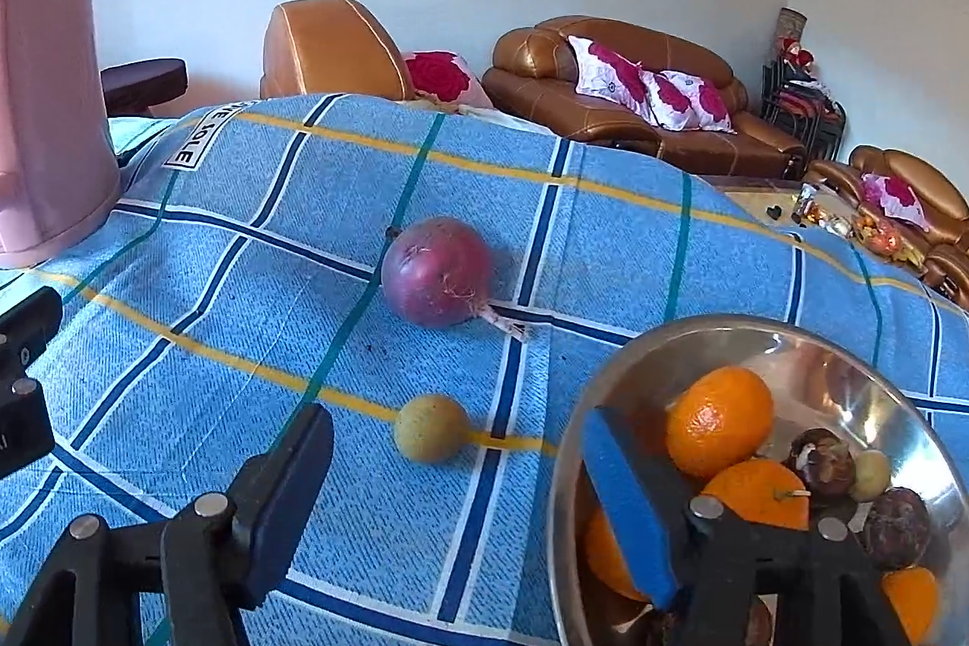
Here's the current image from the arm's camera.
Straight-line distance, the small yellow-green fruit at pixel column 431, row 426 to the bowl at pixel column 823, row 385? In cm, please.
20.5
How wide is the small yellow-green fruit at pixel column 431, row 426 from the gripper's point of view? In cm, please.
2.7
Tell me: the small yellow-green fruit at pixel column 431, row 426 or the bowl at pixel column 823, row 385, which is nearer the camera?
small yellow-green fruit
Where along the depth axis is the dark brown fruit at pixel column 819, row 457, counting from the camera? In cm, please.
15.0
